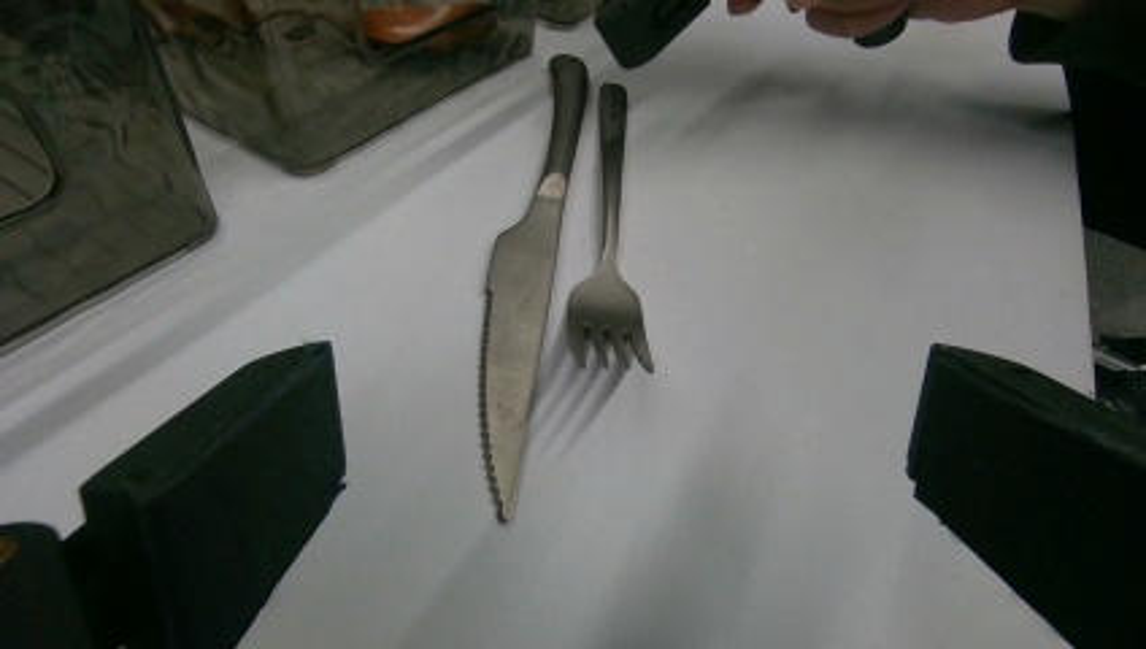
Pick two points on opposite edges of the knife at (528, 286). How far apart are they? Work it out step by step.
Real span ≈ 2.0 cm
Opposite edges: (487, 279), (551, 290)
Apparent span = √((551 - 487)² + (290 - 279)²) = 65 px
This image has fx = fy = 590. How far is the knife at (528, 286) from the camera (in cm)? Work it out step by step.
Depth = focal length × real span / apparent span = 590 × 2.0 / 65 = 18.2 cm
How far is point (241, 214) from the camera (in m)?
0.19
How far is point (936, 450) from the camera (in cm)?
7.8
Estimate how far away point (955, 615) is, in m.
0.14
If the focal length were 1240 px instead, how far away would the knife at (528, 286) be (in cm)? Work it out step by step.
Depth = focal length × real span / apparent span = 1240 × 2.0 / 65 = 38.2 cm
